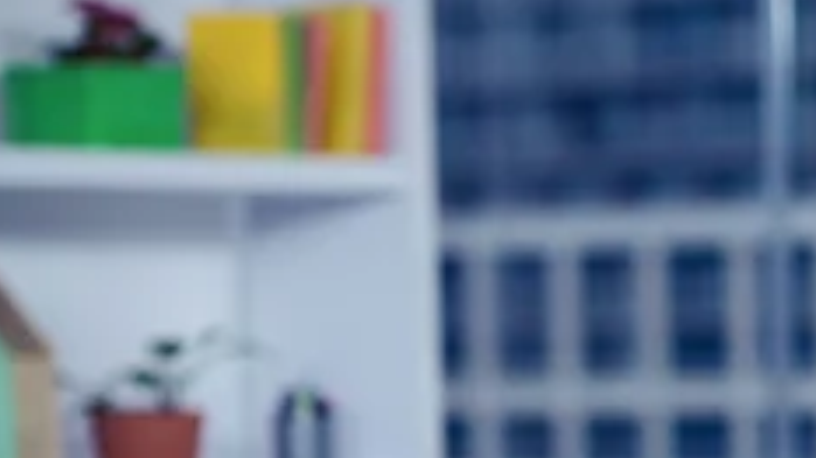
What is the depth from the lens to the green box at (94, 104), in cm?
317.8
